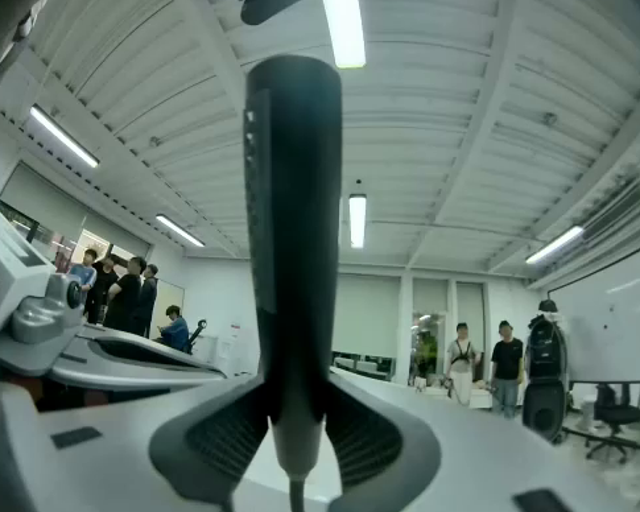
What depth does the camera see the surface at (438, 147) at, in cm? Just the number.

166.9

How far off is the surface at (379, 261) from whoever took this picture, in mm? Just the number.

3838

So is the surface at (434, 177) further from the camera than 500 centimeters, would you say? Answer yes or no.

no

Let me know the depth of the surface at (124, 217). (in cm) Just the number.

303.5

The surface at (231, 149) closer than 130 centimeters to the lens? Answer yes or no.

no

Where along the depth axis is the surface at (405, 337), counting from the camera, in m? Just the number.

3.399

